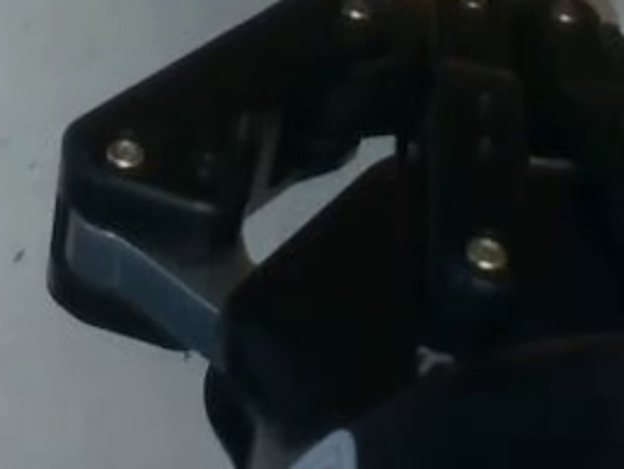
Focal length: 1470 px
**Question:** Quick one: depth of pixel (13, 458) (centimetres)?
**Answer:** 45.4

**Question:** Does pixel (27, 153) fall at a range of less than 24 cm from the camera?
**Answer:** Nope.

**Question:** What's the depth to pixel (8, 155) (centimetres)?
**Answer:** 41.8

**Question:** Distance of pixel (73, 88) from camera < 70 cm?
**Answer:** Yep.

**Question:** Q: distance between pixel (8, 187) and pixel (131, 455) (centimetres)?
**Answer:** 9.3

**Question:** Depth to pixel (131, 455), please. Answer in centimetres.
**Answer:** 45.4

